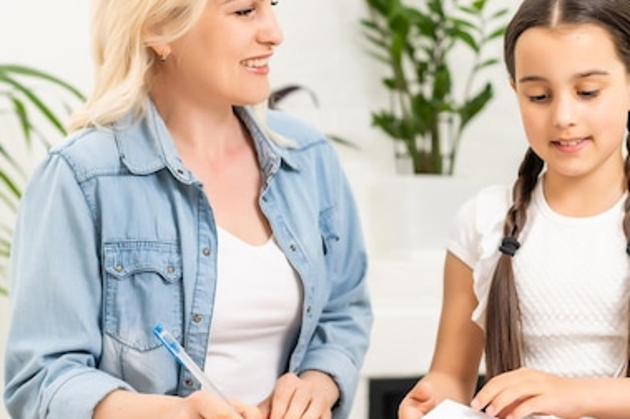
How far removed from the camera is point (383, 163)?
3.26 m

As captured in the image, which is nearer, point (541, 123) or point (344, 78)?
point (541, 123)

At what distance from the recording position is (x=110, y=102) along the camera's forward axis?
1666 millimetres

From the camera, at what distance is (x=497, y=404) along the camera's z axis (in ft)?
4.42

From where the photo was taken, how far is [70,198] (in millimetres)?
1573

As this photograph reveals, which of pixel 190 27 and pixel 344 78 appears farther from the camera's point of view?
pixel 344 78

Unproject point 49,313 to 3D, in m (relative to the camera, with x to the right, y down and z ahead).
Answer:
(-0.33, 0.13, 1.54)

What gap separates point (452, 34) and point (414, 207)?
1.43ft

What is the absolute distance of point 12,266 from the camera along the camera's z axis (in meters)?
1.63

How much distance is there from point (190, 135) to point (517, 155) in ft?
5.81

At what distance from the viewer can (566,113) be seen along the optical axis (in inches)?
59.1

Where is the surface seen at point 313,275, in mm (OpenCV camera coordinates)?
(-2, 91, 1723)

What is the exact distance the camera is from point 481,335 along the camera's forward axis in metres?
1.69

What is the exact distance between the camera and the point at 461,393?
1.65m

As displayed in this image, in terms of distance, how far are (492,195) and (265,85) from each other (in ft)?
1.14

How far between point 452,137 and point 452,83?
0.47 feet

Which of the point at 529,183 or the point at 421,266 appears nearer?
the point at 529,183

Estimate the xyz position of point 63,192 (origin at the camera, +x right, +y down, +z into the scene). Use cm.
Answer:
(-32, -2, 158)

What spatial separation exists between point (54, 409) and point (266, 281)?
0.36 meters

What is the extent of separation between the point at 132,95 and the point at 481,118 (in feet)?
5.85

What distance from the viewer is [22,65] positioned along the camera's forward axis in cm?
304
